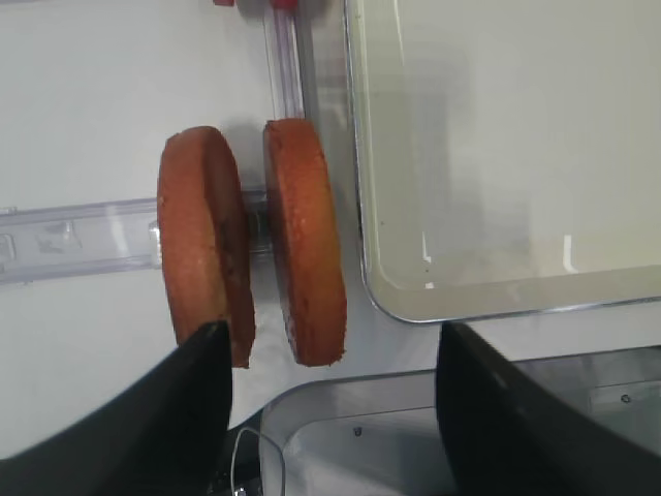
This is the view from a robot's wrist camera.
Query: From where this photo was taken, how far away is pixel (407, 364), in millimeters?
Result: about 273 millimeters
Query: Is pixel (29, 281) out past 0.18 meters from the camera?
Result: yes
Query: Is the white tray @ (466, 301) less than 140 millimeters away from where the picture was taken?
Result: no
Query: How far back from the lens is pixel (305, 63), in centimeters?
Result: about 24.0 centimeters
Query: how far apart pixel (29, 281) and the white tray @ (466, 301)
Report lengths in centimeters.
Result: about 21.5 centimeters
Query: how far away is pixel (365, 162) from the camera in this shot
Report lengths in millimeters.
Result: about 248 millimeters
